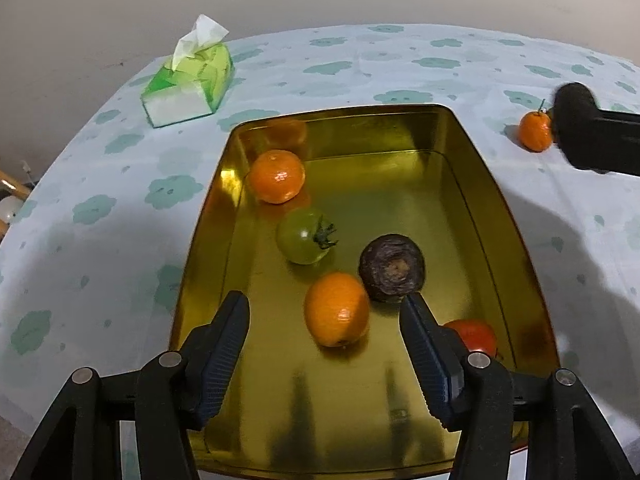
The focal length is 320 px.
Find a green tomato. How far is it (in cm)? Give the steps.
Position in the image: (303, 237)
Edges: (283, 216), (325, 256)
Apparent size = sqrt((325 - 283)**2 + (256 - 216)**2) = 58 px
Actual size ~ 3.5 cm
Depth = focal length * actual size / apparent size = 320 * 3.5 / 58 = 19.3 cm
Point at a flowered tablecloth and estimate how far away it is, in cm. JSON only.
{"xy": [80, 185], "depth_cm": 31.2}
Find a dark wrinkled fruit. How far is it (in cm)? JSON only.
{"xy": [390, 259], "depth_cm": 17.2}
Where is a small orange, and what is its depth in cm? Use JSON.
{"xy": [536, 129], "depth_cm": 23.9}
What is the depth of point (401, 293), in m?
0.166
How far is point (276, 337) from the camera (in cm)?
17.4
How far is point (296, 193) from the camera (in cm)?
24.0
